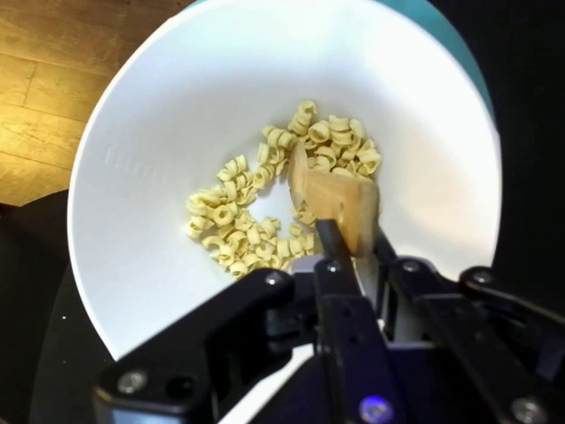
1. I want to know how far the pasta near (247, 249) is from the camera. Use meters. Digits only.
0.396
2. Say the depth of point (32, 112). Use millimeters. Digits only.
1305
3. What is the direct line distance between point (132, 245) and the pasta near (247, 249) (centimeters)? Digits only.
10.6
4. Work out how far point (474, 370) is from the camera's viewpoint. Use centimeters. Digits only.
8.1
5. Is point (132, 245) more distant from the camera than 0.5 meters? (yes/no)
No
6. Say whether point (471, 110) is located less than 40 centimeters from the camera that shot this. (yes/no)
Yes
